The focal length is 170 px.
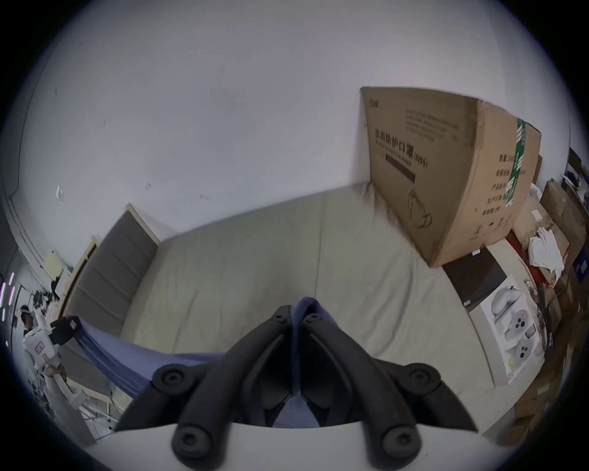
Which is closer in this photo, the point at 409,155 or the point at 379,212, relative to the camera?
the point at 409,155

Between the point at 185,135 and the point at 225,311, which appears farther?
the point at 185,135

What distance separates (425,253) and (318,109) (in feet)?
2.365

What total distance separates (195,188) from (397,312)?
106.6cm

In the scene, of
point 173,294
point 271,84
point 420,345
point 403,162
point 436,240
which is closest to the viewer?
point 420,345

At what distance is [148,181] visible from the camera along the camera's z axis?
2.538ft

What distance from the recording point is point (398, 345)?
1.100 ft

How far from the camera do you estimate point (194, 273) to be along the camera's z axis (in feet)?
2.353

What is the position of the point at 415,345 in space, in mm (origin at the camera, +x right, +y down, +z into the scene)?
(311, 280, 317)

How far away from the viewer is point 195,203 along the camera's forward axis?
920mm

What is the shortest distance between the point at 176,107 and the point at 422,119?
968 millimetres

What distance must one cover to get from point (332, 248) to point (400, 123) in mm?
502

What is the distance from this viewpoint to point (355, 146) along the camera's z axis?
2.516ft

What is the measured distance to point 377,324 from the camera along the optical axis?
0.393 meters

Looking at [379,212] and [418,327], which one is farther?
[379,212]

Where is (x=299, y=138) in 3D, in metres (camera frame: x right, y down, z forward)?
(0.024, -0.456, 0.732)

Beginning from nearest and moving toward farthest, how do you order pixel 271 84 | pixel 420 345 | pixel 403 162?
pixel 420 345 < pixel 403 162 < pixel 271 84

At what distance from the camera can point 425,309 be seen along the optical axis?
37.2cm

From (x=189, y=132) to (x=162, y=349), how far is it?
0.967 m

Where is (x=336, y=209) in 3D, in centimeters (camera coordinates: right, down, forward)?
(19.1, -11.8, 77.0)

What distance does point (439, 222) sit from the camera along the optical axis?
0.378 meters

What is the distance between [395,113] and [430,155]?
21.1 cm

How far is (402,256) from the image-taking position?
0.516 m
